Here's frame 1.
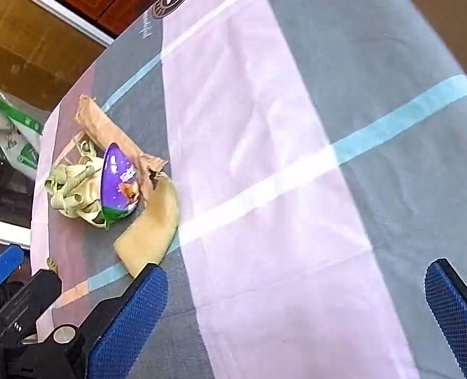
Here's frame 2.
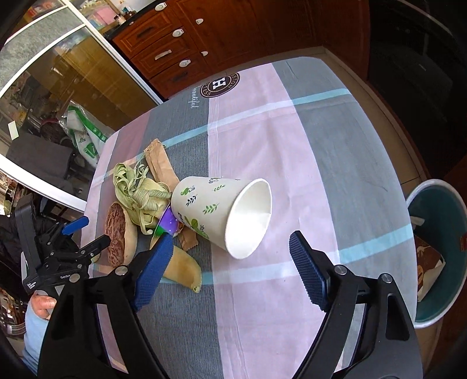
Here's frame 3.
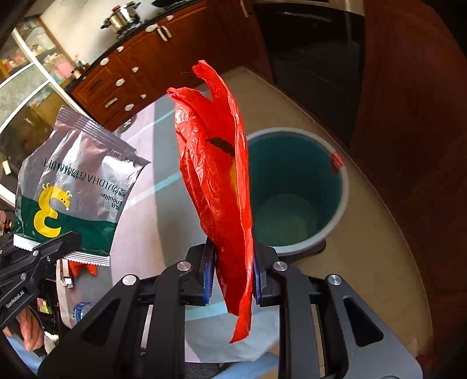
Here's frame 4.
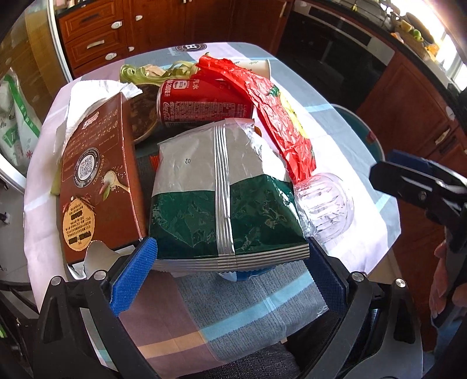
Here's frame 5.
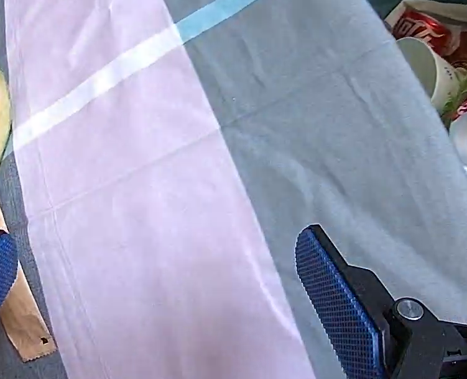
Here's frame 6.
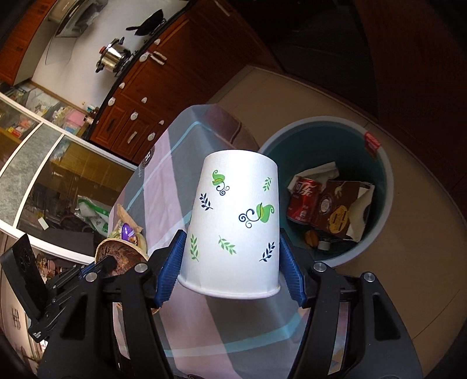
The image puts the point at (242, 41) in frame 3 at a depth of 0.88 metres.
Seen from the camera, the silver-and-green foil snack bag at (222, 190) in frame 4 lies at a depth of 0.12 metres.
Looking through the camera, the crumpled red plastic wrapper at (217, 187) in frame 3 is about 0.09 metres away.
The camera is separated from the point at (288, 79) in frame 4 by 0.33 metres.
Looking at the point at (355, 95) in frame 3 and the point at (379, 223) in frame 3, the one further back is the point at (379, 223) in frame 3.
